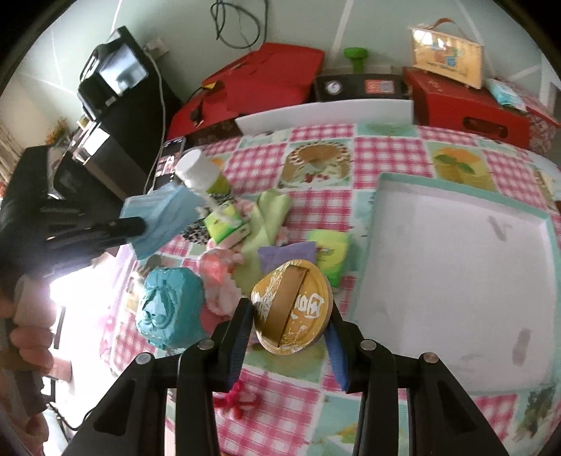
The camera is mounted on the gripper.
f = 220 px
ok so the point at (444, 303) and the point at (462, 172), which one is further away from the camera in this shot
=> the point at (462, 172)
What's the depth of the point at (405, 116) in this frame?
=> 13 inches
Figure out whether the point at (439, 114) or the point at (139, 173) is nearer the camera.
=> the point at (439, 114)
